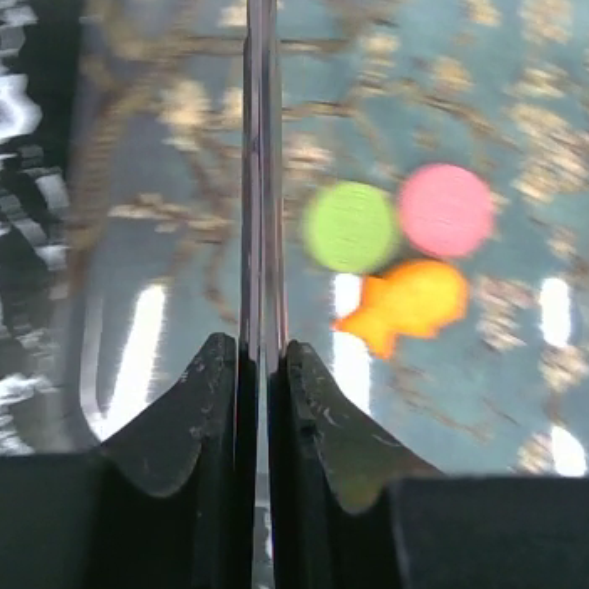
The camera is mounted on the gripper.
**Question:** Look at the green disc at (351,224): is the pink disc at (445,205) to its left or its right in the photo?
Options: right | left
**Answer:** right

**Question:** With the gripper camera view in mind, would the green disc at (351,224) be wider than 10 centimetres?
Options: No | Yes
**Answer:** No

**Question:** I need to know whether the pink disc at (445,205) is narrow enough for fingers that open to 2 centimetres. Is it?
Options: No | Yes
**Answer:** No

